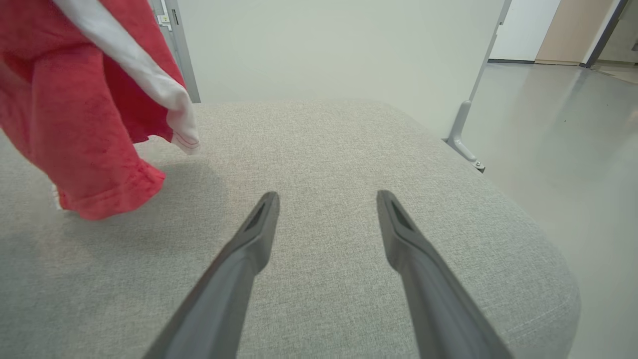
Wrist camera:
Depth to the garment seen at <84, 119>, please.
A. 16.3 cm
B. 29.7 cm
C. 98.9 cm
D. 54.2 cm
A.
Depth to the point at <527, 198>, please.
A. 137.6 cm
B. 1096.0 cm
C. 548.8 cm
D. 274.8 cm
A.
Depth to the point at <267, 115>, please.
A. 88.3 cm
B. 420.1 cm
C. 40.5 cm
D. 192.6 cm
C.
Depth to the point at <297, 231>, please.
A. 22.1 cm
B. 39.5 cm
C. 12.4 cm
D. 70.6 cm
A.
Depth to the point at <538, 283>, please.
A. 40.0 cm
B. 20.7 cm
B.
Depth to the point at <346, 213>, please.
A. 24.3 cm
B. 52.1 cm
A.
